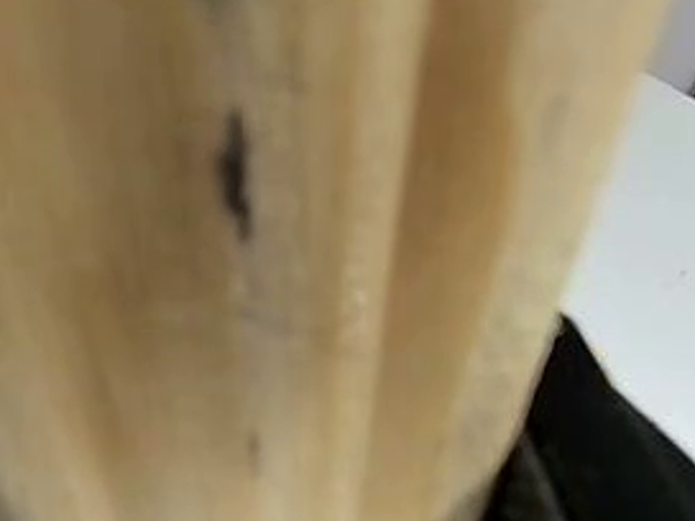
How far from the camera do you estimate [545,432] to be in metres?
0.064

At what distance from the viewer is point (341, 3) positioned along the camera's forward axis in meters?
0.044

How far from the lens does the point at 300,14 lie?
0.044m

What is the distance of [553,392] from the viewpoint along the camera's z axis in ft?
0.221

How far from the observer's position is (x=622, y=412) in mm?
66

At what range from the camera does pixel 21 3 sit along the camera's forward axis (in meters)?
0.043

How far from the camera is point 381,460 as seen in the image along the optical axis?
2.42 inches

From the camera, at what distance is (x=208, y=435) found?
0.057 m

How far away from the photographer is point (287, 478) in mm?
60
